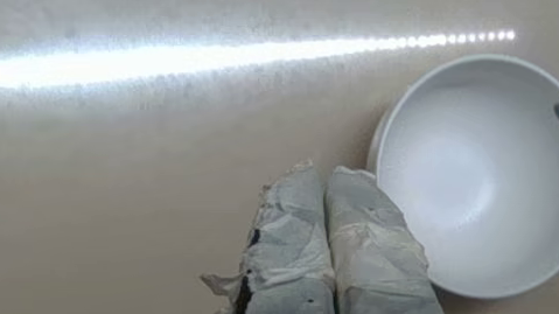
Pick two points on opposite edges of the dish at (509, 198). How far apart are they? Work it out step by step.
Real size ~ 11.3 cm
Endpoints: (435, 69), (554, 276)
Size in pixels = sqrt((554 - 435)**2 + (276 - 69)**2) = 239 px
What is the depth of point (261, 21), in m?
0.40
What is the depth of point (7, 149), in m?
0.38
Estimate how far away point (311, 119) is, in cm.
40.8
